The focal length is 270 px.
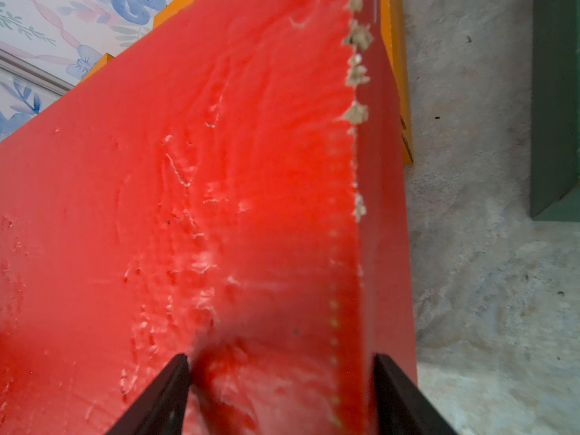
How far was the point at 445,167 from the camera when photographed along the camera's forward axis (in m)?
0.268

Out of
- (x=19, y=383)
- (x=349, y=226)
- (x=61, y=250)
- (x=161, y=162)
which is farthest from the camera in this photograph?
(x=19, y=383)

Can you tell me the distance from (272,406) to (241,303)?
0.028 metres

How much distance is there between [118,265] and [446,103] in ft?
1.029

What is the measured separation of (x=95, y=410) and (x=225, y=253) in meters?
0.111

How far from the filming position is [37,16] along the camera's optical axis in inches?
19.70

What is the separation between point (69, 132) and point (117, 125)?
0.189 ft

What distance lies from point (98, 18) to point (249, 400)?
0.672m

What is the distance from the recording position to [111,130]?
136 mm

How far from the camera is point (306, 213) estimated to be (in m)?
0.075

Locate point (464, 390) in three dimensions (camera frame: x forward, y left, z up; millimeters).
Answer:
(232, -150, -139)

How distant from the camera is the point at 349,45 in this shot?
2.83 inches

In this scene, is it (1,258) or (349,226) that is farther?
(1,258)

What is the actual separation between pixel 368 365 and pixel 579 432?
0.827 ft

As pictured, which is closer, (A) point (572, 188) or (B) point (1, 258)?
(A) point (572, 188)

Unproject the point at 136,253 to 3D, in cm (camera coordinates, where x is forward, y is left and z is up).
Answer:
(11.7, 6.8, -1.5)

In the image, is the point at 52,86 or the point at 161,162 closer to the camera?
the point at 161,162

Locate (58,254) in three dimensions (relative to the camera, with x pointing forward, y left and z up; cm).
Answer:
(16.0, 14.0, -2.1)

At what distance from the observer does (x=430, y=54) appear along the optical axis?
0.959ft

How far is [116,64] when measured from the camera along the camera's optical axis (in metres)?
0.137

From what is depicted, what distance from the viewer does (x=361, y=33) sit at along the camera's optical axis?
7.3cm

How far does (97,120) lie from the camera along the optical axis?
14.4cm

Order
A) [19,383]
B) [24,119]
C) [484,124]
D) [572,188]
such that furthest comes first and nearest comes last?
[24,119] → [484,124] → [19,383] → [572,188]
